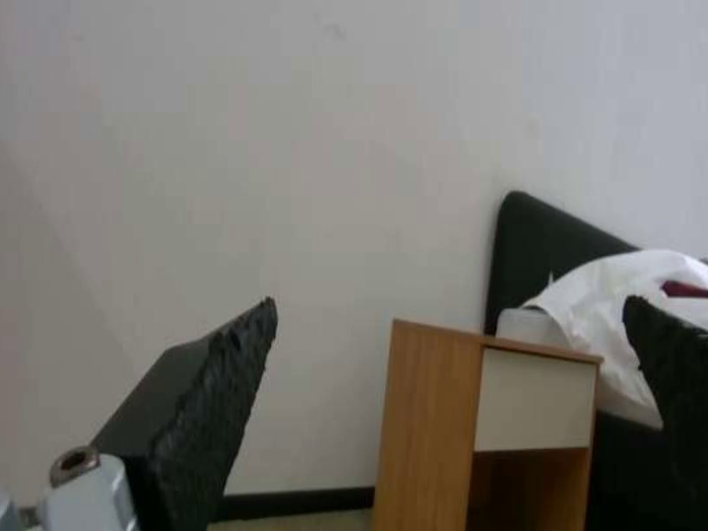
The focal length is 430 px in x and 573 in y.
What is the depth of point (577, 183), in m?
1.661
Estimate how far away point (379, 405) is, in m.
1.279
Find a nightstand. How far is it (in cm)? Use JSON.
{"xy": [523, 445], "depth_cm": 86.4}
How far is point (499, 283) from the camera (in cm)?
146.0
